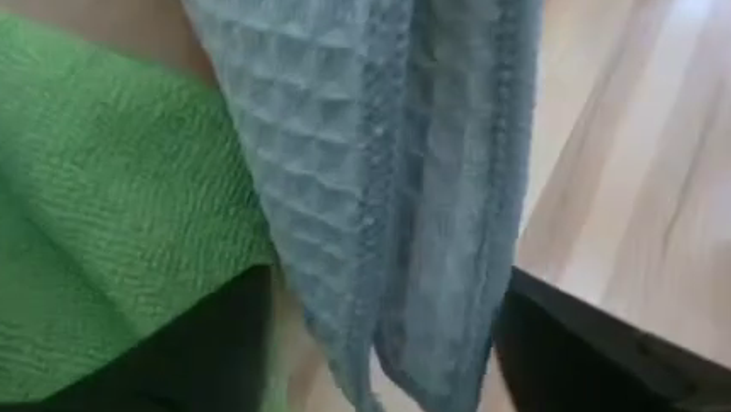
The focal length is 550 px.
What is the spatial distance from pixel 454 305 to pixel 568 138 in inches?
5.48

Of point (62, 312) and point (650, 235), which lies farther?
point (650, 235)

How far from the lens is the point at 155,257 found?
0.340 feet

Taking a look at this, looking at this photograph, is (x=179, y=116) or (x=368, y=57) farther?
(x=179, y=116)

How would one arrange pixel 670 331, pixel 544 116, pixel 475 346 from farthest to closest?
pixel 670 331 > pixel 544 116 > pixel 475 346

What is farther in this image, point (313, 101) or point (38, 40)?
point (38, 40)

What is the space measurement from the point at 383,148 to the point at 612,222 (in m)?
0.170

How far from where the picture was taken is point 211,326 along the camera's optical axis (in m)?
0.076

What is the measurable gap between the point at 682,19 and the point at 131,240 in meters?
0.275

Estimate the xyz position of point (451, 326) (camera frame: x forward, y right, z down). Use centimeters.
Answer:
(9.3, 1.4, 2.0)

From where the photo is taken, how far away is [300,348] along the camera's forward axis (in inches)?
5.53

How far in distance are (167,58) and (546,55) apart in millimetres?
142

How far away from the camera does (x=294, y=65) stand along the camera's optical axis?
0.247 feet

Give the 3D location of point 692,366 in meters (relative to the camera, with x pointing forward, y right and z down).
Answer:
(0.068, 0.039, 0.019)

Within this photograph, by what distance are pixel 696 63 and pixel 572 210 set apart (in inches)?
4.97

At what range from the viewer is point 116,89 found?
4.12 inches

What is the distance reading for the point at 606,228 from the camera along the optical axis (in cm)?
21.7

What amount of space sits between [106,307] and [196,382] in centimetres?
5.1

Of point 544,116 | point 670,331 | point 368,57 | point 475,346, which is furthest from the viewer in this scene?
point 670,331

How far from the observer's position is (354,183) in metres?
0.080

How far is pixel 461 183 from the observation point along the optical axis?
0.282 ft

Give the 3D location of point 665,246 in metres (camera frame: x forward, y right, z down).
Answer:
(0.238, 0.126, 0.017)

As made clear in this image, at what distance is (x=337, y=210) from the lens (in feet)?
0.271
